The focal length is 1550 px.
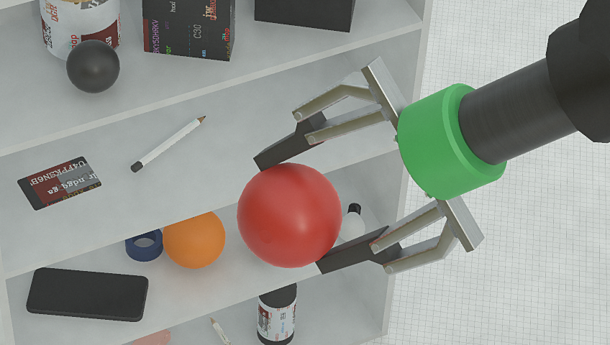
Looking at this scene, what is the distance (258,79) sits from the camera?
196.4 cm

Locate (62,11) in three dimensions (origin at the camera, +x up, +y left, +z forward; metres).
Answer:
(0.170, 0.254, 1.629)

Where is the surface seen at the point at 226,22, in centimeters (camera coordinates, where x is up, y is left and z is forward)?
(16.0, 8.3, 165.8)

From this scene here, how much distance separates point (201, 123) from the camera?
1.906 meters

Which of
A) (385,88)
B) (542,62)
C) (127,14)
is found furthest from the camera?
(127,14)

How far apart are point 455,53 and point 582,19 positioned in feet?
6.165

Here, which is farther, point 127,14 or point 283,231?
point 127,14

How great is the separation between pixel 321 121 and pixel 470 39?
180.2 centimetres

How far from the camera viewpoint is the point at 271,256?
875 millimetres

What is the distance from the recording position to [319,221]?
86.5cm

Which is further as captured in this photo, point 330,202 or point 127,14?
point 127,14

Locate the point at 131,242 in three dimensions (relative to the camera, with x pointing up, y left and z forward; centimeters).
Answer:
(-9.0, 22.4, 199.8)

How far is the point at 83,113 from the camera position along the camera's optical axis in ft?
5.365

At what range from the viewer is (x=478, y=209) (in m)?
2.366

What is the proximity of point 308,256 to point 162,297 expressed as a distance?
111.0 cm

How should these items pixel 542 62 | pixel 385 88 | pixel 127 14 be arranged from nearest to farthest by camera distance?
pixel 542 62 < pixel 385 88 < pixel 127 14

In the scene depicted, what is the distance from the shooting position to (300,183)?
0.867 meters

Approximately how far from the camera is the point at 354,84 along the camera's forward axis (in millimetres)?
828

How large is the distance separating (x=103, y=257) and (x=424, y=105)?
1.243 meters

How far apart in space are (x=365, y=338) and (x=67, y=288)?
1.483ft

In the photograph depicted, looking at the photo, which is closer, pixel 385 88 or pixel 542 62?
pixel 542 62

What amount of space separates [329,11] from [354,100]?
0.243 m

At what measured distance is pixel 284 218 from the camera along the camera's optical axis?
2.825ft
